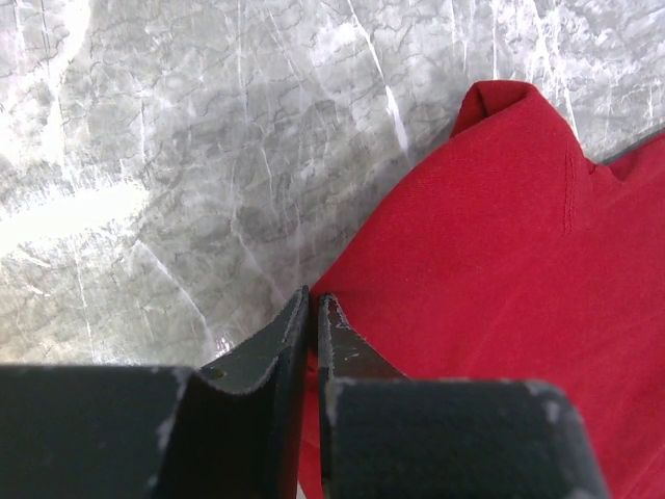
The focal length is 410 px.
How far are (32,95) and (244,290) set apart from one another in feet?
0.352

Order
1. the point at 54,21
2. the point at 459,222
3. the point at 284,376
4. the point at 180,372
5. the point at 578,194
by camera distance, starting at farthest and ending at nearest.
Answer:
the point at 578,194 > the point at 459,222 > the point at 54,21 > the point at 284,376 > the point at 180,372

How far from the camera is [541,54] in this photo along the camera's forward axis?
0.218 metres

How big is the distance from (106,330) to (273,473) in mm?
128

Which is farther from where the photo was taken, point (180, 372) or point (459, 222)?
point (459, 222)

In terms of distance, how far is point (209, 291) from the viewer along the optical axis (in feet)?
0.582

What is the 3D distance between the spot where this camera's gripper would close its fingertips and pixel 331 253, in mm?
49

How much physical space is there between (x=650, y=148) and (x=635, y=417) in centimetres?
17.3

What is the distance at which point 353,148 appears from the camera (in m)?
0.189

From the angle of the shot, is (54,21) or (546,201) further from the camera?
(546,201)

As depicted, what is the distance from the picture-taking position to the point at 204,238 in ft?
0.567

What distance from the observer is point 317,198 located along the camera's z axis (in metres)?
0.187

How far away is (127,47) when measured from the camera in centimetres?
15.2

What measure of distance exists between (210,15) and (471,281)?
16.8cm

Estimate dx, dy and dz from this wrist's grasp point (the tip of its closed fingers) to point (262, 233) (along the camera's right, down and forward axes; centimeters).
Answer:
(-2.5, -2.6, 3.2)

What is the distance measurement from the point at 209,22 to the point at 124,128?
0.054 metres

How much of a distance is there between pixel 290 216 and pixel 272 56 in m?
0.068

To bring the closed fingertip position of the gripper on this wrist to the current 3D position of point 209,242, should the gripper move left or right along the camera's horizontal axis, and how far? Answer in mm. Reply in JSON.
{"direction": "left", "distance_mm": 46}

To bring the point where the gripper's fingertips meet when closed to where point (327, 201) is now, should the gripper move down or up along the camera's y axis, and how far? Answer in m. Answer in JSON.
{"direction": "up", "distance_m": 0.041}

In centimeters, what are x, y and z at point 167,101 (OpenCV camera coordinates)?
(-6.4, -5.9, 15.9)

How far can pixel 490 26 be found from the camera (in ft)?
0.671

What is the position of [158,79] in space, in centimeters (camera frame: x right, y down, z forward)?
(-6.7, -6.7, 15.7)

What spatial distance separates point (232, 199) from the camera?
6.87 inches

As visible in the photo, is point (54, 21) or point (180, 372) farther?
point (54, 21)

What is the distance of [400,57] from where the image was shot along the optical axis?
0.624ft

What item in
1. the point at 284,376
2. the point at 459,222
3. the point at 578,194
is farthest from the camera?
the point at 578,194

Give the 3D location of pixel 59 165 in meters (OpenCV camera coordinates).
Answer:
(-0.101, -0.032, 0.150)
